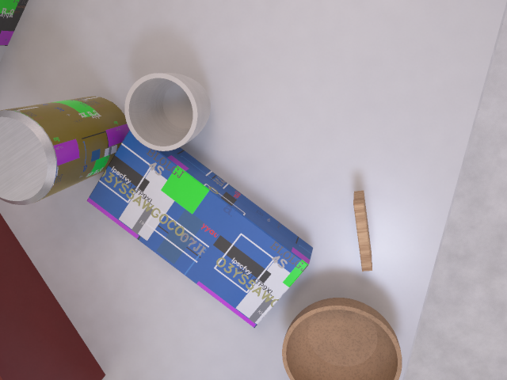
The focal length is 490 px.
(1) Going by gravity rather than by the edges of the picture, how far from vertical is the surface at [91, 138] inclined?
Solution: around 0 deg
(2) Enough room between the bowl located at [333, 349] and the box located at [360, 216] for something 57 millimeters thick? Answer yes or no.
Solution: no
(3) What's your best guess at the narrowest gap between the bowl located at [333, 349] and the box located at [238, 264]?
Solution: around 21 millimeters
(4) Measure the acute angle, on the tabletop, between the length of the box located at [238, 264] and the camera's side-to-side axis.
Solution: around 35 deg
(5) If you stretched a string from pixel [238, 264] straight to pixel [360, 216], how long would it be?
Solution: around 107 millimeters
